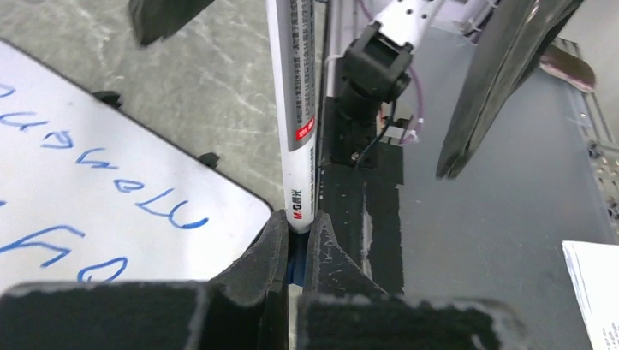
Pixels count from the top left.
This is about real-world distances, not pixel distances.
Quick check: how far is the spot at <395, 88> from the spot at <387, 198>?
151 millimeters.
Quick check: how far is the spot at <535, 99> from the spot at <449, 33>?
211 millimeters.
Quick check: how far is the spot at <540, 163> from the spot at <116, 242>?
644 millimeters.
Say which is nearer to the lens: the spot at <116, 242> or the spot at <535, 99>.
The spot at <116, 242>.
Assess if the spot at <387, 198> is at a larger distance from the camera than the spot at <540, 163>.
No.
is the camera less than 700 millimeters away from the spot at <165, 79>
Yes.
